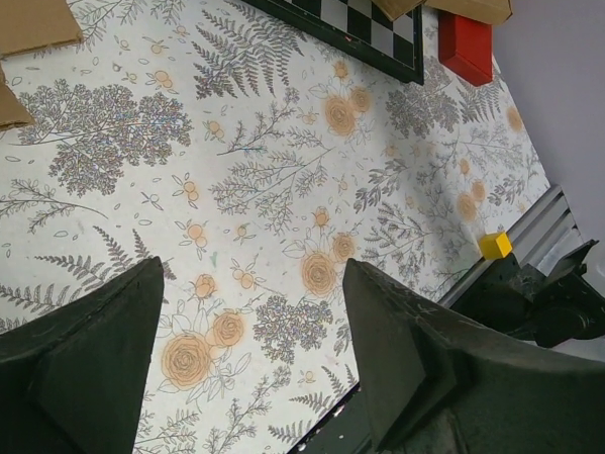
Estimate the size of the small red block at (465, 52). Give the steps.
Real span: about 8.4 cm
Edges: (464, 18), (466, 80)
Span in the image = sqrt((466 - 464)^2 + (80 - 18)^2) = 62 px
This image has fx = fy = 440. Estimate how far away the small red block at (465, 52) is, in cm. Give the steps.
Depth = focal length * real span / span in the image = 440 * 8.4 / 62 = 59.6 cm
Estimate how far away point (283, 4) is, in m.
0.420
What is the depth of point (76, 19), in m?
0.331
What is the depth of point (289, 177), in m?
0.410
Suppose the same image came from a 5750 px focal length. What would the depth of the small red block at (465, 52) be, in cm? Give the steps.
Depth = focal length * real span / span in the image = 5750 * 8.4 / 62 = 779.0 cm
